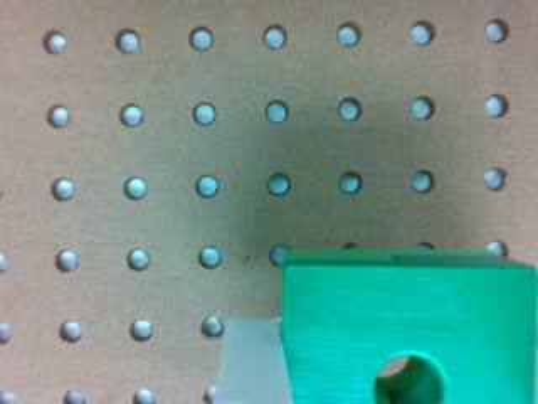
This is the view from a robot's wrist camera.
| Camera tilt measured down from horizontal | 86 degrees |
